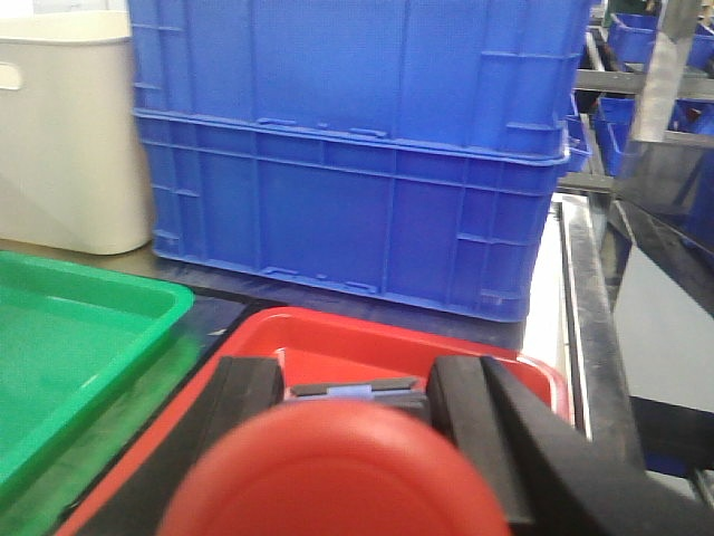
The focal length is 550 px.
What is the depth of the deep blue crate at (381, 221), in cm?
55.4
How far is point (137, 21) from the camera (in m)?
0.51
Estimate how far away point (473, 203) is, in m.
0.48
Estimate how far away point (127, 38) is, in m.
0.53
